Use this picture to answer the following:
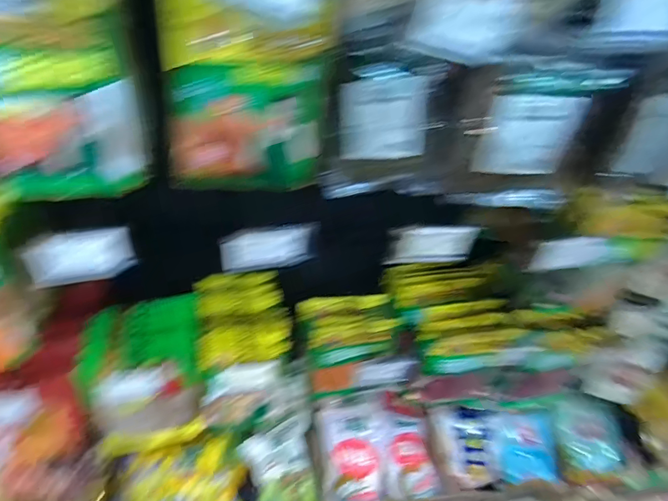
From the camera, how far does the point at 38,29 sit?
0.313m

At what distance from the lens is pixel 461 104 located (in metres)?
0.498

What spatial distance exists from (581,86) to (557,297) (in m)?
0.445

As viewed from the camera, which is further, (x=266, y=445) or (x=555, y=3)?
(x=266, y=445)

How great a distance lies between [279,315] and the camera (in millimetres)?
716

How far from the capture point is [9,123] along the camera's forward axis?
13.88 inches

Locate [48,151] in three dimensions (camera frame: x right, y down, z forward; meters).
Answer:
(-0.271, -0.094, 0.370)

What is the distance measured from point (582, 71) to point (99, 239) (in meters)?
0.505

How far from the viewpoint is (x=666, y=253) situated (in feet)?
2.368

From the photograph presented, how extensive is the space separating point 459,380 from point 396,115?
74.1 centimetres

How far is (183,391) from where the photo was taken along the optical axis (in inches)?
25.66

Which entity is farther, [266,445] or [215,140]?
[266,445]

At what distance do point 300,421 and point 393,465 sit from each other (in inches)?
9.26

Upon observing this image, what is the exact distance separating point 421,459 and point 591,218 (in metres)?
0.668

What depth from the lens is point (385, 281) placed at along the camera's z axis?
85.3cm

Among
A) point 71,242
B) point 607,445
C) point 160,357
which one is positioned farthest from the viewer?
point 607,445

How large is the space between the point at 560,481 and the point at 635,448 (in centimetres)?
20.8

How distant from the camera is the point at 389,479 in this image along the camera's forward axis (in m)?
0.958

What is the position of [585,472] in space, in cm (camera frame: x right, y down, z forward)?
(61.9, 55.5, 109.2)

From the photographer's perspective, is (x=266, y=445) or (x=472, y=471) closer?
(x=266, y=445)

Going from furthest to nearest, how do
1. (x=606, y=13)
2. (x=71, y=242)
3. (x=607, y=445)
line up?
(x=607, y=445), (x=606, y=13), (x=71, y=242)

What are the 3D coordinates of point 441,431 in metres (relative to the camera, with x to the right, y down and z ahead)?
(0.254, 0.439, 1.025)

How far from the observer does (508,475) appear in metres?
1.017
